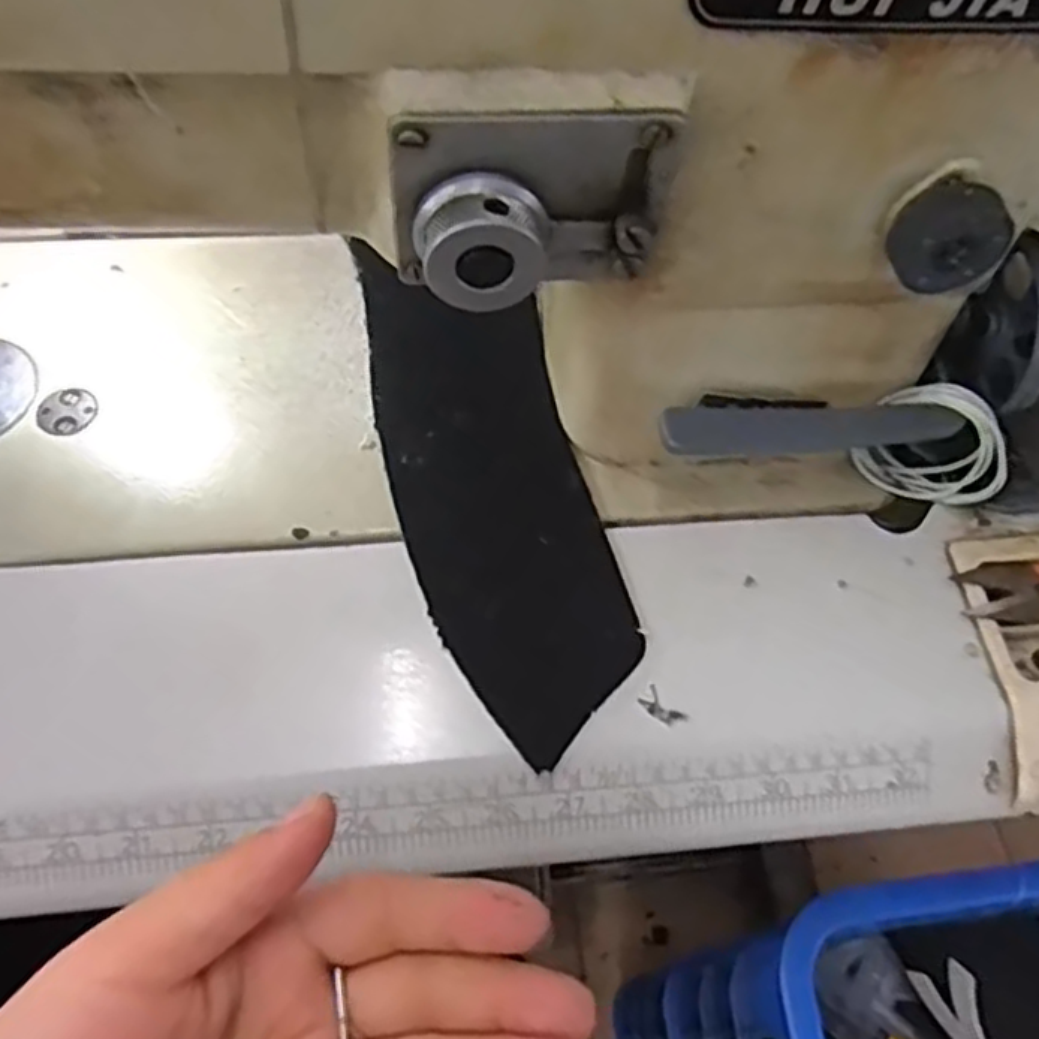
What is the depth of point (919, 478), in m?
0.36
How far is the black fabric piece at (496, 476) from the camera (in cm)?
37.9
